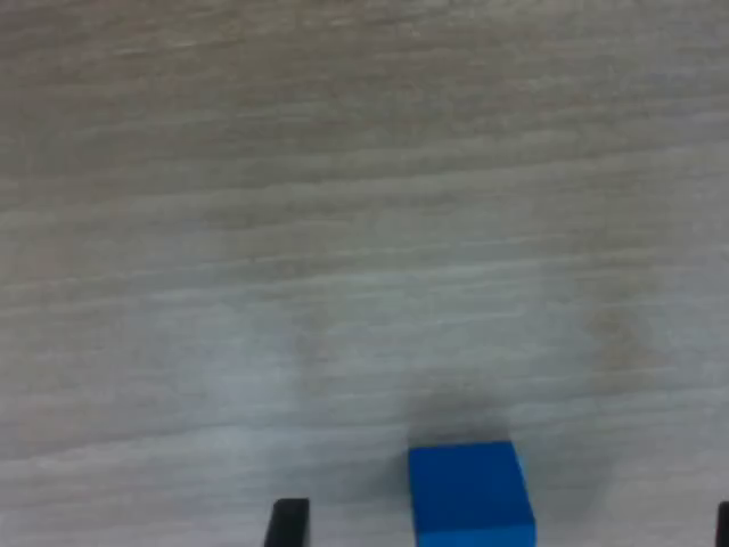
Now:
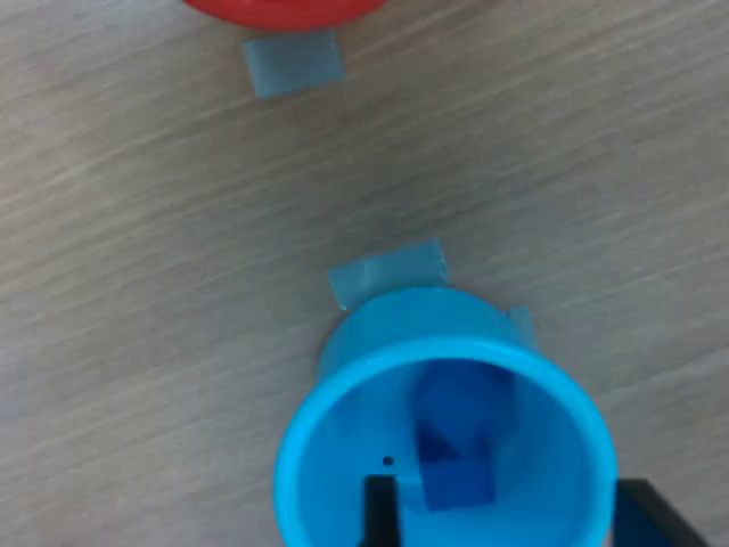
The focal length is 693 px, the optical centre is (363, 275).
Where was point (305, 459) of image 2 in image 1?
out of view
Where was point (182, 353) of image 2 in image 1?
out of view
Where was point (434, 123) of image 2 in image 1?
out of view
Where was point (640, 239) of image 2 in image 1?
out of view
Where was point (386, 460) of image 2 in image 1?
out of view
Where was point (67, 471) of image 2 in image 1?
out of view
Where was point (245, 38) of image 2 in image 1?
out of view
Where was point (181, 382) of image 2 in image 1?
out of view
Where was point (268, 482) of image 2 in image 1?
out of view
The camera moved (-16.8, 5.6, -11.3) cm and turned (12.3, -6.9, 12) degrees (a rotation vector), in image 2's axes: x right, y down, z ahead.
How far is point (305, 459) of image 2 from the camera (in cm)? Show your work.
In image 1: out of view, so can't triangulate
Depth by eye ≈ 21.7 cm
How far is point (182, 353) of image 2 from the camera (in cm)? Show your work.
In image 1: out of view, so can't triangulate
Depth by eye ≈ 27.1 cm
